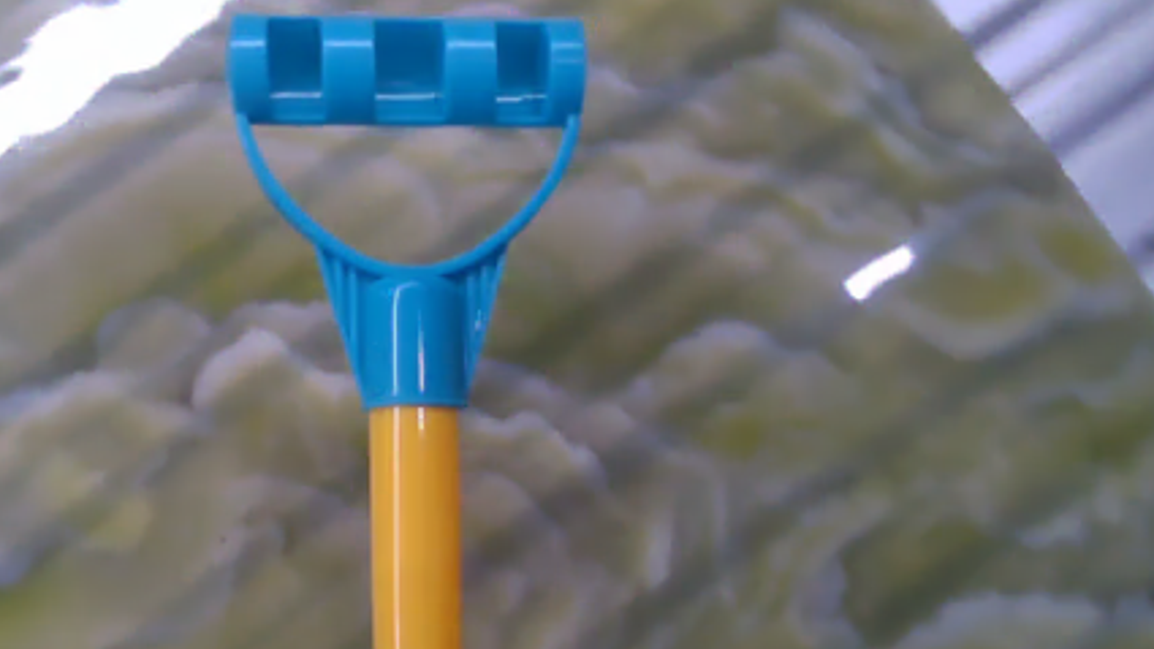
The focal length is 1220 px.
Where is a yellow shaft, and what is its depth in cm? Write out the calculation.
Pixel: (416, 471)
Opposite edges: (376, 609), (460, 608)
Size in the image = sqrt((460 - 376)^2 + (609 - 608)^2) = 84 px
Actual size ≈ 1.1 cm
Distance = focal length * actual size / size in the image = 1220 * 1.1 / 84 = 16.0 cm
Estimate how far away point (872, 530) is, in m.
0.350
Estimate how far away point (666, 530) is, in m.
0.352
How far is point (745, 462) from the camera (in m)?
0.352
